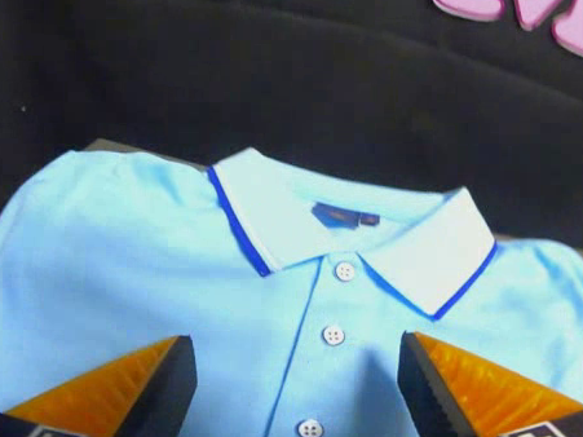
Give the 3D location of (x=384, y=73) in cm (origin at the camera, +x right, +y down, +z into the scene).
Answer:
(14.1, -25.0, 59.4)

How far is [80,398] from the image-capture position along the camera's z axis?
98 millimetres

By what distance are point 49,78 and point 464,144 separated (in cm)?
76.4

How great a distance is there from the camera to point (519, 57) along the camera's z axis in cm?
53.8

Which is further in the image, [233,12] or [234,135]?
[234,135]

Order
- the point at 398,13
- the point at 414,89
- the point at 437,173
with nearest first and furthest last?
the point at 398,13
the point at 414,89
the point at 437,173

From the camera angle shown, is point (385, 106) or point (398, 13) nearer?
point (398, 13)

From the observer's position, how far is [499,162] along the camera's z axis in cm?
66.3

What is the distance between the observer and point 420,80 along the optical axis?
1.947ft

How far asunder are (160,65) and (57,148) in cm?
33.3

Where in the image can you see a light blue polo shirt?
(138, 270)

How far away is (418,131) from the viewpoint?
2.133 feet

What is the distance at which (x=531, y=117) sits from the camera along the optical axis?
0.598m

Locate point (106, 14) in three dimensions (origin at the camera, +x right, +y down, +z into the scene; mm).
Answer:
(-309, -372, 570)

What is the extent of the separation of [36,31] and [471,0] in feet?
2.428

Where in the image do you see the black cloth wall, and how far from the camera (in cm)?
(305, 63), 60.1 cm

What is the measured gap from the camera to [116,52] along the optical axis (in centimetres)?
61.8

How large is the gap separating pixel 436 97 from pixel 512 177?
8.97 inches

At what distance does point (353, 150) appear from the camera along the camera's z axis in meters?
0.690
